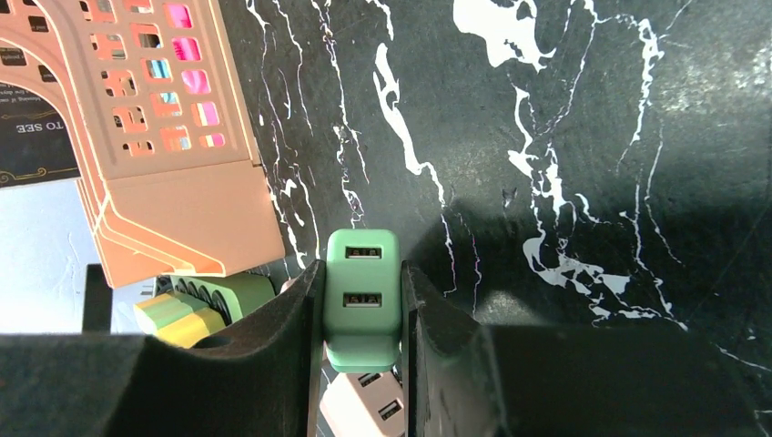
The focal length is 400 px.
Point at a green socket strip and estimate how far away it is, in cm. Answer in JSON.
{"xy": [362, 293], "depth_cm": 13.2}
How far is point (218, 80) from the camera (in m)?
0.252
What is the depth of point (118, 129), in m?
0.215
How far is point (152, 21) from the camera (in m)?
0.232
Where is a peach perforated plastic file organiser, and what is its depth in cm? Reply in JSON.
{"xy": [124, 61], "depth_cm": 22.1}
